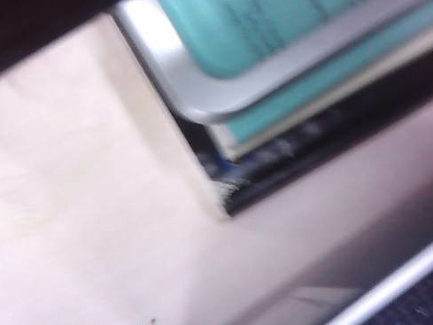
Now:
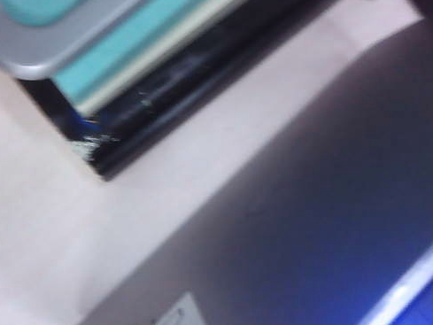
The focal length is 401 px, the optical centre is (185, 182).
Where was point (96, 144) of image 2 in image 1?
[235, 187]
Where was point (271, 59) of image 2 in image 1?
[403, 123]
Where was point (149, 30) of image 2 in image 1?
[316, 90]
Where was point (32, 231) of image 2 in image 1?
[150, 256]
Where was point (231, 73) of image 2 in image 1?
[366, 133]
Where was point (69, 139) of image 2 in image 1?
[211, 179]
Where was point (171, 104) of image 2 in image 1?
[306, 156]
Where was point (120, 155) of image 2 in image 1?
[249, 198]
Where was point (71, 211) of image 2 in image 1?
[188, 243]
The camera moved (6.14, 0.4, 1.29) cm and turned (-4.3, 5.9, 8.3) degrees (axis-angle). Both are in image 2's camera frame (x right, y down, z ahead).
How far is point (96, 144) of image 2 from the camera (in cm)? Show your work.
In image 1: (235, 187)
Lens distortion: small
With the camera's turn undone = (235, 187) rotated by (4.3, -5.9, -8.3) degrees = (192, 153)
Parallax in x = 192 − 96 = 96 px
Pixels from centre = 192 − 185 = 7 px
Depth = (focal length × move right − pixels from centre × move ahead) ÷ parallax = (401 × 6.14 − 7 × 1.29) ÷ 96 = (2462.14 − 9.03) ÷ 96 = 2453.11 ÷ 96 = 25.6 cm
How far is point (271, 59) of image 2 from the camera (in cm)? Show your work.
In image 1: (403, 123)
Lens distortion: small
With the camera's turn undone = (403, 123) rotated by (4.3, -5.9, -8.3) degrees = (343, 68)
Parallax in x = 343 − 271 = 72 px
Pixels from centre = 343 − 185 = 158 px
Depth = (focal length × move right − pixels from centre × move ahead) ÷ parallax = (401 × 6.14 − 158 × 1.29) ÷ 72 = (2462.14 − 203.82) ÷ 72 = 2258.32 ÷ 72 = 31.4 cm
